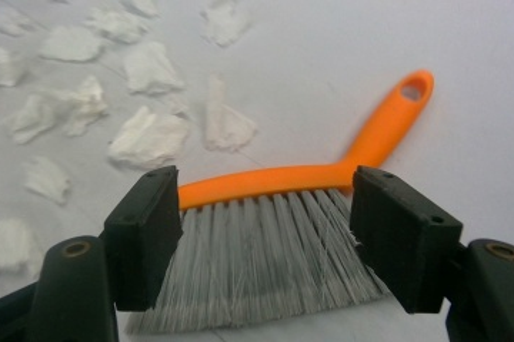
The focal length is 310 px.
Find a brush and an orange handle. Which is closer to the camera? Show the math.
Brush: pixel (266, 265), depth ≈ 16.4 cm
Orange handle: pixel (394, 116), depth ≈ 19.9 cm
Depths: 16.4 < 19.9
Closer: brush
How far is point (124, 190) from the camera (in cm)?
19.6
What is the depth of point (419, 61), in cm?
23.8
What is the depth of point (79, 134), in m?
0.216
